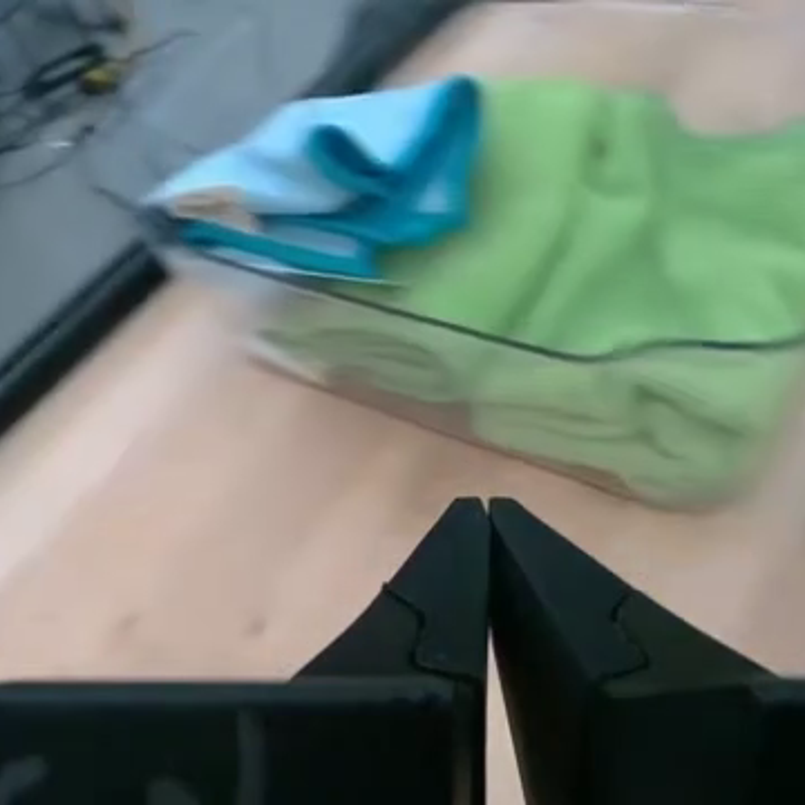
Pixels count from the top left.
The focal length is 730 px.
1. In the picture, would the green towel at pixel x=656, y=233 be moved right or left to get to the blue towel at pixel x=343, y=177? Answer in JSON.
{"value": "left"}
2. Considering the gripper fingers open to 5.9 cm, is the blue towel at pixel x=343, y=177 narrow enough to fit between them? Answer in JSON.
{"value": false}
